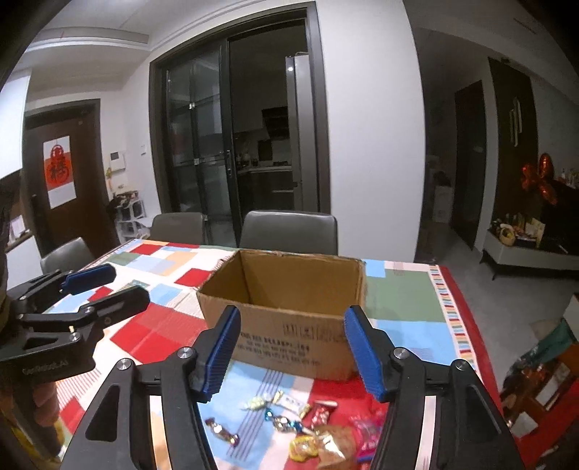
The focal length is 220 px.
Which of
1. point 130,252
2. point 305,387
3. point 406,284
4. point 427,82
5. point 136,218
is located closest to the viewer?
point 305,387

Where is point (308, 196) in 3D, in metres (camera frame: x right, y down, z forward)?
(0.110, -0.383, 1.600)

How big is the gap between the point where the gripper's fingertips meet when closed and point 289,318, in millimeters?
135

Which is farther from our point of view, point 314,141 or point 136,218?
point 136,218

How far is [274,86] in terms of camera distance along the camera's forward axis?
2883mm

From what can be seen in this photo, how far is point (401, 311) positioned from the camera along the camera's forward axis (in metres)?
0.440

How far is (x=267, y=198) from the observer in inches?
141.50

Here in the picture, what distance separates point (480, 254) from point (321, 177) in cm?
208.7

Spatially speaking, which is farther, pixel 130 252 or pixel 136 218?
pixel 136 218

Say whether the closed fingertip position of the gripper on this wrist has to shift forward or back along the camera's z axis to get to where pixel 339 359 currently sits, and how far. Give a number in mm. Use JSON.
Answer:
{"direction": "forward", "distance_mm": 141}

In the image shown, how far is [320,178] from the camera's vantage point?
4.397ft

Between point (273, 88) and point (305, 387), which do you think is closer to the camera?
point (305, 387)

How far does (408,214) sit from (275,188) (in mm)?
2553

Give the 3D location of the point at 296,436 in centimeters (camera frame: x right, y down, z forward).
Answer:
(0.4, 25.6, 22.3)

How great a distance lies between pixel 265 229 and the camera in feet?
2.694

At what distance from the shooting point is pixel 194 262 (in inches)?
28.10

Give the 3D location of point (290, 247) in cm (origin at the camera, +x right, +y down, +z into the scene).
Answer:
(-0.8, -0.4, 78.5)

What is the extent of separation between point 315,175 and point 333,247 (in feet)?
2.830

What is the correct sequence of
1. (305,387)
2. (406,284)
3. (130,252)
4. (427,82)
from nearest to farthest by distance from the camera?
(305,387)
(406,284)
(130,252)
(427,82)

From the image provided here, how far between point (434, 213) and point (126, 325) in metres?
3.660

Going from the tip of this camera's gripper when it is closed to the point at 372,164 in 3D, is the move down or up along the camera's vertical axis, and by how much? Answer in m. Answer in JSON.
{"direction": "up", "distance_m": 0.540}

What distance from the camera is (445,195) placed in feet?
8.939

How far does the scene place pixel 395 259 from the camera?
55.77 inches

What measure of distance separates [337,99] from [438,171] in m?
2.628

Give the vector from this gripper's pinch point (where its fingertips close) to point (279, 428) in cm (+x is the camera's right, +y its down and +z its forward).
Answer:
(-1.9, 20.8, 10.0)

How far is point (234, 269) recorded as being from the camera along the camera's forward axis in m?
0.405

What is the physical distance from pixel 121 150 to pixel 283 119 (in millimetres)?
2477
